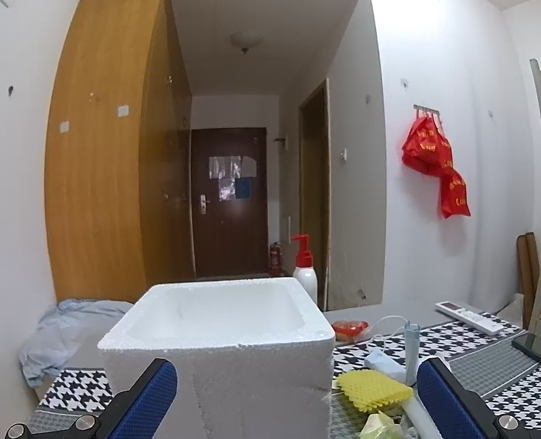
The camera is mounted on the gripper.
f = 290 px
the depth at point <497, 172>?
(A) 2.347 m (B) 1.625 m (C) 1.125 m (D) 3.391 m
(B) 1.625 m

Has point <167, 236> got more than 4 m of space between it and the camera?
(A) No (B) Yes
(A) No

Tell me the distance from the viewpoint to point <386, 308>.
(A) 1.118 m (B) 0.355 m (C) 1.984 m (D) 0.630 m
(D) 0.630 m

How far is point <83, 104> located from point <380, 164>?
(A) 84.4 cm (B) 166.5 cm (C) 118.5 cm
(B) 166.5 cm

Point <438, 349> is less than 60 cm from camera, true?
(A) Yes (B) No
(A) Yes

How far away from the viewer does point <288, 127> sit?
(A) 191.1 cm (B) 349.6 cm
(B) 349.6 cm

